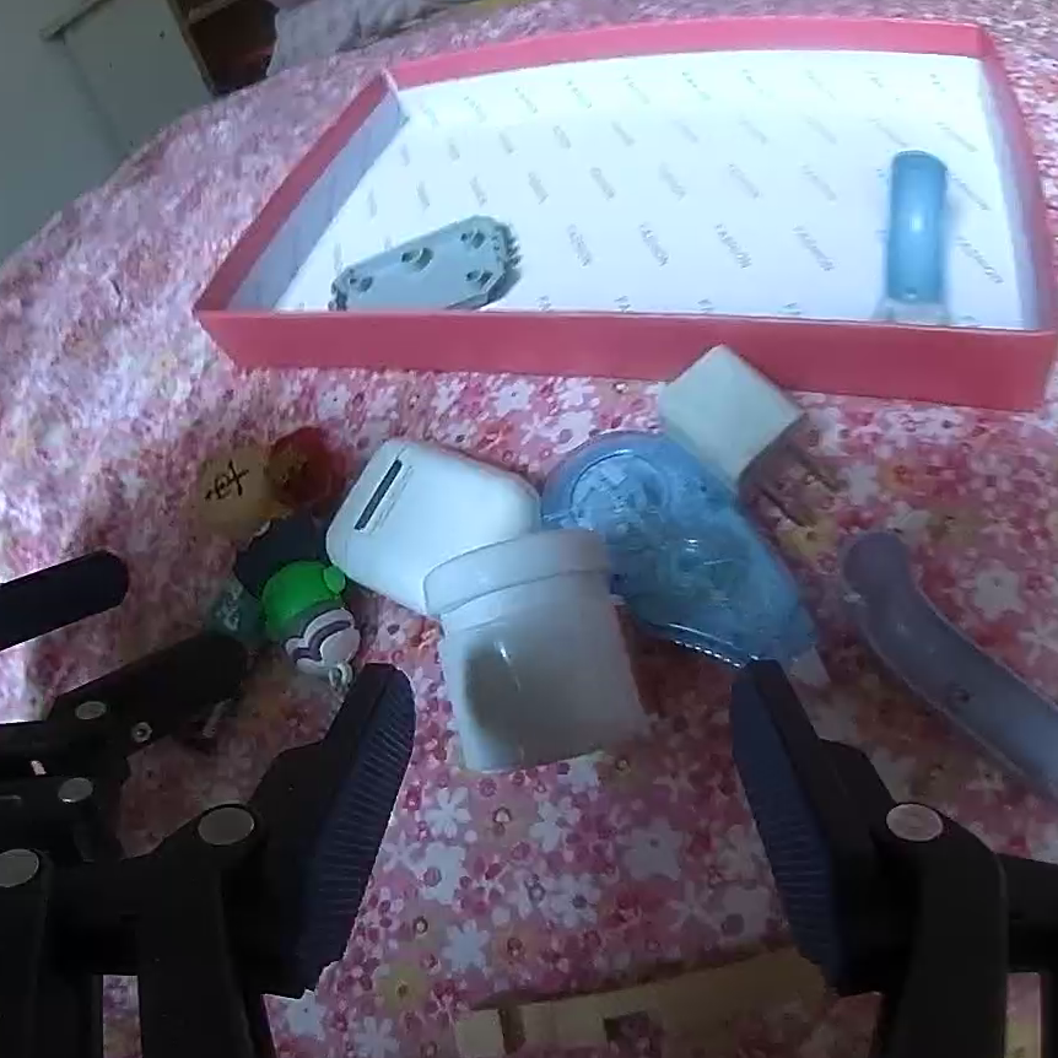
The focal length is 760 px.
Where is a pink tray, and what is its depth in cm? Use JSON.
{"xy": [966, 366], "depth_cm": 16.5}
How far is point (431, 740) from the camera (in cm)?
17.5
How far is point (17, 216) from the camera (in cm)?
117.8
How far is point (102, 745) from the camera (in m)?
0.13
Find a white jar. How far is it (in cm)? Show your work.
Pixel: (529, 648)
Endpoints: (507, 542), (559, 759)
Size in the image = √((559 − 507)² + (759 − 542)²) = 223 px
Real size ≈ 4.2 cm
Distance = focal length × real size ÷ size in the image = 760 × 4.2 ÷ 223 = 14.3 cm
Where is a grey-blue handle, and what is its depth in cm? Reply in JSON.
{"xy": [1027, 732], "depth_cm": 12.7}
